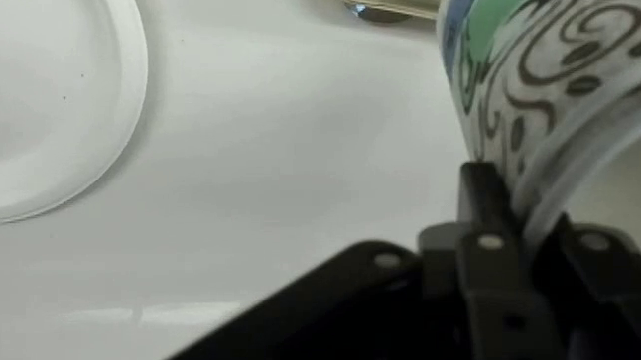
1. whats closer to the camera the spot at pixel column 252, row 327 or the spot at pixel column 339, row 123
The spot at pixel column 252, row 327.
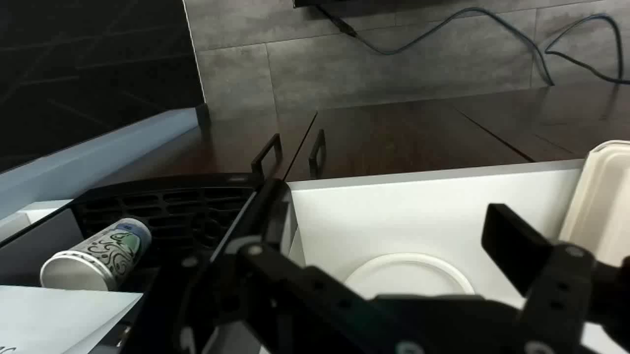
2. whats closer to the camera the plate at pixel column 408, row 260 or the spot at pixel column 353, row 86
The plate at pixel column 408, row 260.
